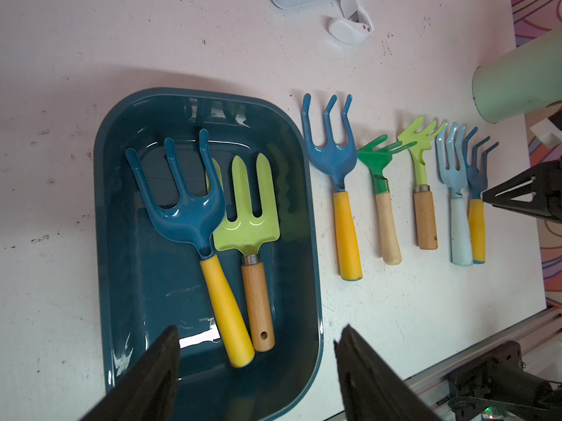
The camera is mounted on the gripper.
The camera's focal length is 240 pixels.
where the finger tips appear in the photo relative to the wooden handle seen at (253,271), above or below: below
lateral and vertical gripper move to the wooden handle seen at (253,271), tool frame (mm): left 3 / down 68
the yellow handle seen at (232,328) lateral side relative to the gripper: left
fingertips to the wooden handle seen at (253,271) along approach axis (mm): 117
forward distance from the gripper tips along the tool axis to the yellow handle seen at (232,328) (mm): 86
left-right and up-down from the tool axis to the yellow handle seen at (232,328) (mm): left 23 / down 105
